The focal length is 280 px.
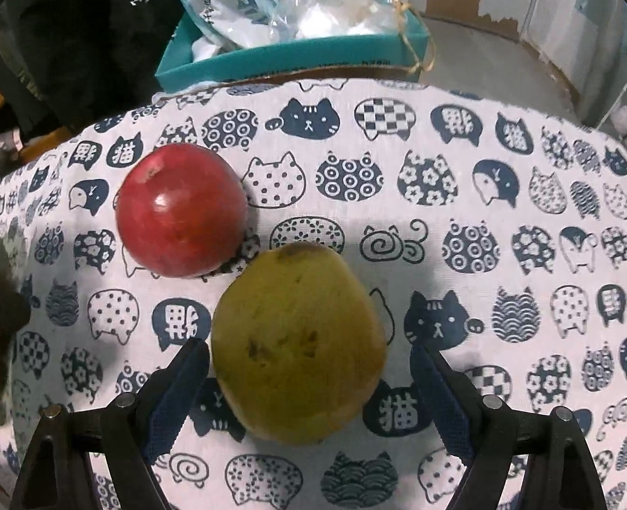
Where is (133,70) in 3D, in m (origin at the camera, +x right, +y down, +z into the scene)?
(-0.363, -0.382, 0.401)

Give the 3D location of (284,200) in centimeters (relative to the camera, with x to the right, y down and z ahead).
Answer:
(-1.8, -3.3, 16.9)

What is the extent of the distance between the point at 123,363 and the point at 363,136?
0.692 ft

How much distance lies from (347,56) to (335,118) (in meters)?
0.187

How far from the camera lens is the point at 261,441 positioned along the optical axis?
0.124 m

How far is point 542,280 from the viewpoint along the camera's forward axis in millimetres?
141

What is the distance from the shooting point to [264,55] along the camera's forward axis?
10.67 inches

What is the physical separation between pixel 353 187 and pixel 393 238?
1.52 inches

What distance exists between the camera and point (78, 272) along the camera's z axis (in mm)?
151

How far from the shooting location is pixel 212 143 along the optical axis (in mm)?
177

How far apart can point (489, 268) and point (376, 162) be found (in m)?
0.096

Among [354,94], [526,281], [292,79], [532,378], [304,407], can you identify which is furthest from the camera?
[292,79]

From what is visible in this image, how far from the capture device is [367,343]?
0.304 ft

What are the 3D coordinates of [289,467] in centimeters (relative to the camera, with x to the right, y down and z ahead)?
(-1.2, 11.1, 11.8)

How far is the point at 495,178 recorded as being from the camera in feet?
0.526

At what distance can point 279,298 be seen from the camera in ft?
0.298

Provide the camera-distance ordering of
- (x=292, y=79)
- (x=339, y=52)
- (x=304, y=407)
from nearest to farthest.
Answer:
(x=304, y=407) < (x=339, y=52) < (x=292, y=79)

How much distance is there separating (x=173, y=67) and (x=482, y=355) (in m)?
0.463

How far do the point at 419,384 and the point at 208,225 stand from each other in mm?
110

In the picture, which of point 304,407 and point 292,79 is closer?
point 304,407

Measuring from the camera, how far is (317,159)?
170mm

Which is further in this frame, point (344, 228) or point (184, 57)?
point (184, 57)

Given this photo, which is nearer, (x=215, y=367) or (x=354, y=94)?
(x=215, y=367)
